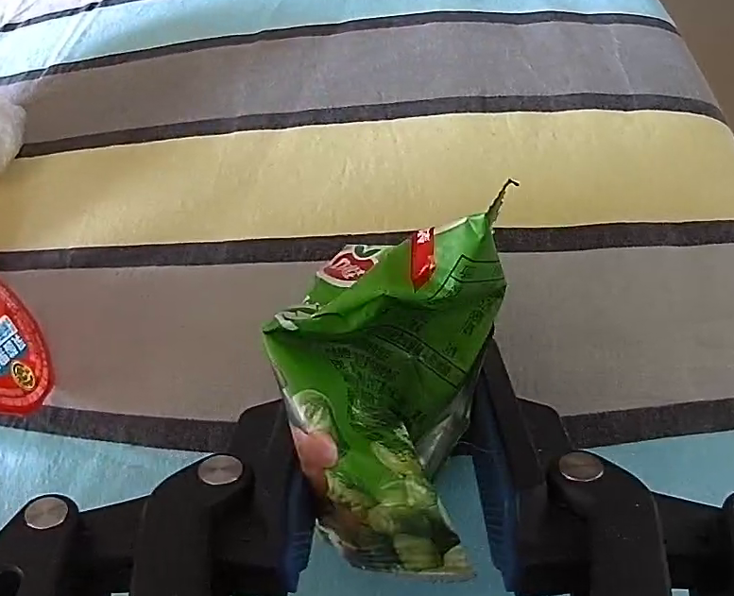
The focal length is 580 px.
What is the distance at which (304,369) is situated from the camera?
0.089 meters

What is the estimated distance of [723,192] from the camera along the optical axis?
14.6 centimetres

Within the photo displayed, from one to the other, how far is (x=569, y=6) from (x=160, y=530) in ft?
0.721

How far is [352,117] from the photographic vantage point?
0.584 ft

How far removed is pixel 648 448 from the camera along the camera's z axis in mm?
115

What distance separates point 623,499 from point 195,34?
226 millimetres

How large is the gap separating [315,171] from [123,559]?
0.407 ft

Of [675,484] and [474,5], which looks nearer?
[675,484]

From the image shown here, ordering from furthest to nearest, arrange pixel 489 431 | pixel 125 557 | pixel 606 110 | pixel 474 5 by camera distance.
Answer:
pixel 474 5 → pixel 606 110 → pixel 489 431 → pixel 125 557

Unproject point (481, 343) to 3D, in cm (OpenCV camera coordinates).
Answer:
(2.0, 0.8, 10.3)

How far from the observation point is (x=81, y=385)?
0.142 metres

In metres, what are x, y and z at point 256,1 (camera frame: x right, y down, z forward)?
(-0.049, -0.126, 0.224)

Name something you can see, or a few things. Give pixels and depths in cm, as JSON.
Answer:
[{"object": "green snack bag", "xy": [398, 355], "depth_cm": 9.5}]

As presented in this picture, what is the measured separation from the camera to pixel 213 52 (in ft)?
0.682

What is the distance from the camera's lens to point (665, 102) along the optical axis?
165 millimetres

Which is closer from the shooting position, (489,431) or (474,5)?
(489,431)

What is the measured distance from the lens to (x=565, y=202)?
0.151m

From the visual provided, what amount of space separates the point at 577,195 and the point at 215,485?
0.396 feet
